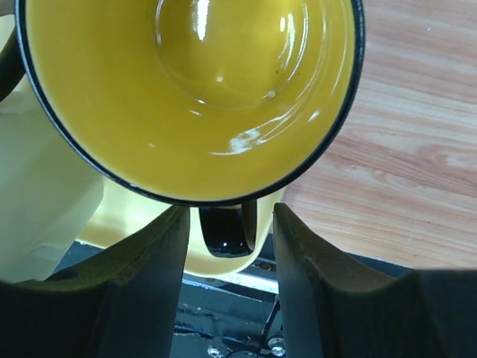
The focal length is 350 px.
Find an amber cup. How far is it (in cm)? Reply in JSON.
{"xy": [185, 70], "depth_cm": 15.0}
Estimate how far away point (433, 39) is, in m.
0.160
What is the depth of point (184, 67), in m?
0.149
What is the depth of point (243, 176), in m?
0.110
